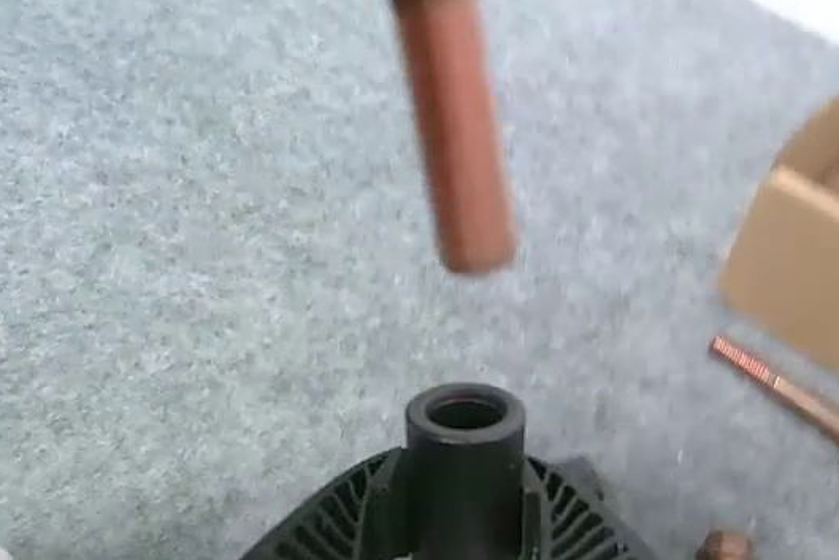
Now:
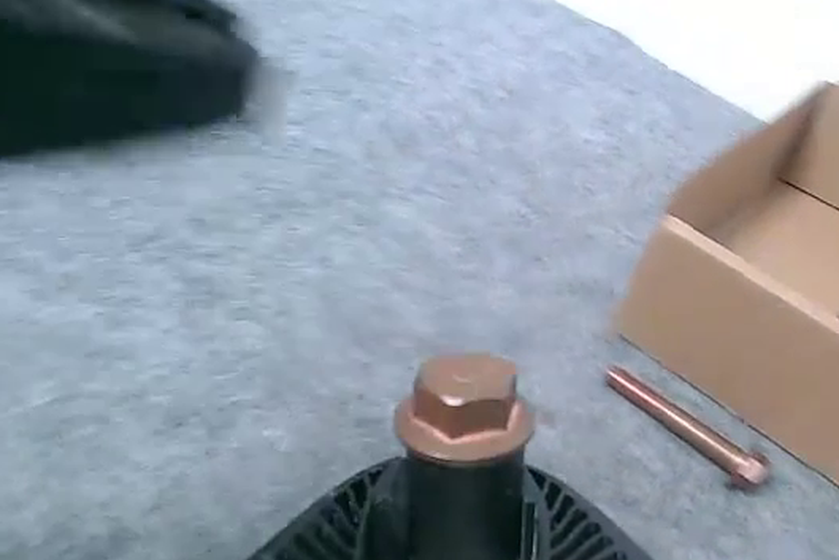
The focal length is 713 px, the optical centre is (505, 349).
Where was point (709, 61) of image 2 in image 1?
out of view
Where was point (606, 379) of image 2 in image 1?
[710, 347]
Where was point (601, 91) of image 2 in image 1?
[698, 38]
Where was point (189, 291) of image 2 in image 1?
[281, 261]
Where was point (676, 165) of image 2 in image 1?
[782, 115]
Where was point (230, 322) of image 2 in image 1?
[322, 292]
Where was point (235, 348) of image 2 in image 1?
[327, 318]
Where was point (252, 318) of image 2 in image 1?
[343, 287]
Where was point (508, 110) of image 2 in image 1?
[598, 63]
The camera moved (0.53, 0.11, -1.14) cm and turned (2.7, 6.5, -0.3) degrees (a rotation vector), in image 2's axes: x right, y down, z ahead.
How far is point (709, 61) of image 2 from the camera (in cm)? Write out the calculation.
Same point in image 1: out of view, so can't triangulate
Estimated depth ≈ 49.4 cm
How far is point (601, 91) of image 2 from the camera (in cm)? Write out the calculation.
Same point in image 1: (698, 38)
Lens distortion: small
Corrected for the turn = (698, 38) rotated by (-2.7, -6.5, 0.3) degrees = (612, 85)
Shift in x = 612 − 601 = 11 px
Pixels from centre = 612 − 505 = 107 px
Depth = (focal length × move right − pixels from centre × move ahead) / shift = (713 × 0.53 − 107 × (-1.14)) / 11 = (377.89 − (-121.98)) / 11 = 499.87 / 11 = 45.4 cm
